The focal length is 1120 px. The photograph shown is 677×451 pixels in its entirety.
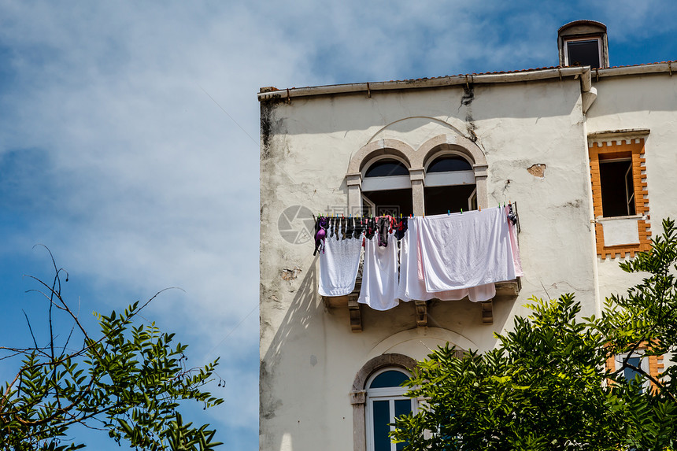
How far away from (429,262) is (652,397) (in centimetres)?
564

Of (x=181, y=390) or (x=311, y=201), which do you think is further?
(x=311, y=201)

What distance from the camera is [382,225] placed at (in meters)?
21.6

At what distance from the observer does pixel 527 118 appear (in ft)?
75.4

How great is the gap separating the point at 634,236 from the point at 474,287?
370 centimetres

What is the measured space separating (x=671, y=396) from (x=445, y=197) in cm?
791

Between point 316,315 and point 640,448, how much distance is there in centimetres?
820

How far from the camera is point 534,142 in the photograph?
22750 millimetres

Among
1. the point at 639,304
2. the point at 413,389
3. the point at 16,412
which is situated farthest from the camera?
the point at 413,389

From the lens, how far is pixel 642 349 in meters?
19.9

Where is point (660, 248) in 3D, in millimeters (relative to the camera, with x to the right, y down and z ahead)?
(5171, 366, 17906)

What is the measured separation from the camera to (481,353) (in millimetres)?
21188

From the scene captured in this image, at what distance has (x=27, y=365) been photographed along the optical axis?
13.8m

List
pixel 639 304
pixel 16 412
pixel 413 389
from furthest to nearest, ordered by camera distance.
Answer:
pixel 413 389 > pixel 639 304 > pixel 16 412

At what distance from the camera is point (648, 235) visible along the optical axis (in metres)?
22.2

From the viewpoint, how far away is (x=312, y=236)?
74.4ft

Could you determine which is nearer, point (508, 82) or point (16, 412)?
point (16, 412)

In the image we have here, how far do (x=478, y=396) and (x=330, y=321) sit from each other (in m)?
5.56

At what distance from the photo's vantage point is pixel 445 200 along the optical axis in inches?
916

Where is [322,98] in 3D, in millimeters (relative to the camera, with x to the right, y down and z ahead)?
(-345, -2709, 23859)

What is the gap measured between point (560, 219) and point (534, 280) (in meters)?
1.39

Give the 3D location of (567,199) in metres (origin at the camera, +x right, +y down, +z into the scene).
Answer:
(4.56, -0.52, 22.20)

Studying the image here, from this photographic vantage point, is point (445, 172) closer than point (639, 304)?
No
